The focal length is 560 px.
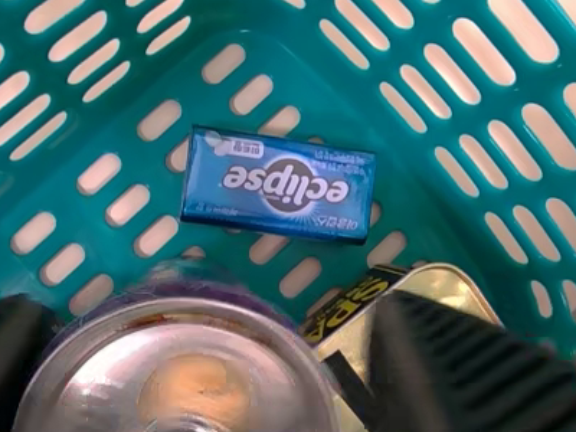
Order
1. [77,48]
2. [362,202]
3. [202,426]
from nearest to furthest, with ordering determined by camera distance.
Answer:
[202,426]
[77,48]
[362,202]

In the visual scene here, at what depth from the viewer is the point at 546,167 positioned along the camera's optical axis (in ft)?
0.627

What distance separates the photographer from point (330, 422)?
94 millimetres

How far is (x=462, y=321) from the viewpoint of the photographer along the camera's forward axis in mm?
109

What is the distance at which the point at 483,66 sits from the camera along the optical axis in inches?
7.20

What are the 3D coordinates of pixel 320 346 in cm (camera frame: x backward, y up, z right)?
(-20.0, -4.7, 1.1)

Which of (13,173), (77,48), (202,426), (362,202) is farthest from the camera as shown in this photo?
(362,202)

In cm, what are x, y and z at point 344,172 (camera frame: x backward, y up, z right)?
(-22.9, 1.7, 2.2)

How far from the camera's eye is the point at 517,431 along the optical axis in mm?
79

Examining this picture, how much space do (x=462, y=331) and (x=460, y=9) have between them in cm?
10.7

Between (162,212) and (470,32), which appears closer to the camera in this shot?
(470,32)

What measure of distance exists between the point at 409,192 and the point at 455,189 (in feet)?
0.072

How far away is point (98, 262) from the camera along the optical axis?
0.232m

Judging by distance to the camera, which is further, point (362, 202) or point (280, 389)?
point (362, 202)

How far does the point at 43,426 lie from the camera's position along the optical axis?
0.287 feet

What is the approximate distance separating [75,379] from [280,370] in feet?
0.112

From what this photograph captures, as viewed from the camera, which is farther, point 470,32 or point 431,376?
point 470,32

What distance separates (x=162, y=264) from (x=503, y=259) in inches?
5.69

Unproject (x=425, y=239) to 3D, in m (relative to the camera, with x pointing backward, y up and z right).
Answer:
(-0.257, -0.011, 0.061)

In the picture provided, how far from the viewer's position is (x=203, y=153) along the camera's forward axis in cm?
22.0

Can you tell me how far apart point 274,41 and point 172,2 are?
0.057 m

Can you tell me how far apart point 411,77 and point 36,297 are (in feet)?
0.568

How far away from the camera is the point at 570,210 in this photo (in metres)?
0.194
